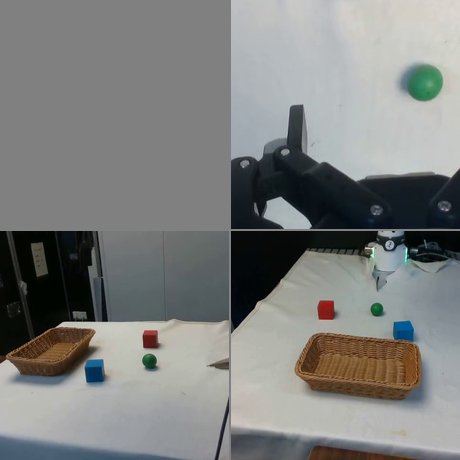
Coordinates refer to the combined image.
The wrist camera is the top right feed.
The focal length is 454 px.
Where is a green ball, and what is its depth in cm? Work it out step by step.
Location: (424, 81)
Edge pixels: (409, 76), (440, 89)
Apparent size = sqrt((440 - 409)^2 + (89 - 76)^2) = 34 px
Physical size: about 4.0 cm
Depth = focal length * physical size / apparent size = 454 * 4.0 / 34 = 53.4 cm
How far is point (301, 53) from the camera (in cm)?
56.2
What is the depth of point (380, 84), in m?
0.59
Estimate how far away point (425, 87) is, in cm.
54.5
